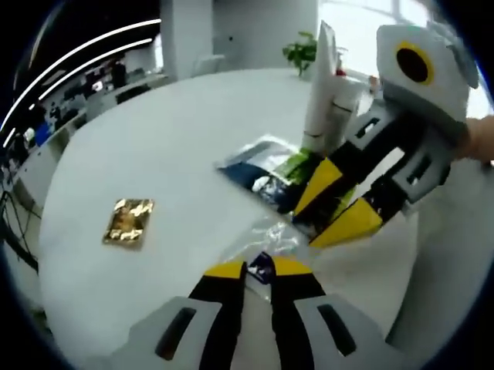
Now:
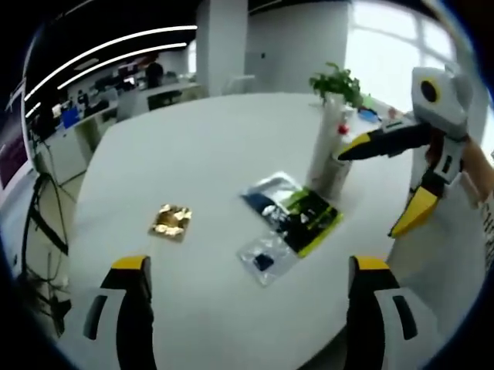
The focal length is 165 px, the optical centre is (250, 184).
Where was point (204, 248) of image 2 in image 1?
[173, 255]
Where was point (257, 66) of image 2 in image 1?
[225, 50]
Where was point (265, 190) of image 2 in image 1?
[251, 158]
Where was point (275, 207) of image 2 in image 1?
[269, 178]
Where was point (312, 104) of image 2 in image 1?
[288, 75]
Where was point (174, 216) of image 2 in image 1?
[131, 213]
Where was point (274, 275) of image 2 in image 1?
hidden
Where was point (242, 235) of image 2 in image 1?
[227, 226]
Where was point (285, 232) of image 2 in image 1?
[291, 212]
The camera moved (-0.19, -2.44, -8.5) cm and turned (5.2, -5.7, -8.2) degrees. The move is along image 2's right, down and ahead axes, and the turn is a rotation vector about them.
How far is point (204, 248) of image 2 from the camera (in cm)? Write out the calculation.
Match in image 1: (173, 255)
Lens distortion: too large to triangulate
Depth ≈ 21.1 cm
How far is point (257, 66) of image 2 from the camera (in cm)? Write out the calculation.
Match in image 1: (225, 50)
Lens distortion: too large to triangulate
Depth ≈ 285.4 cm
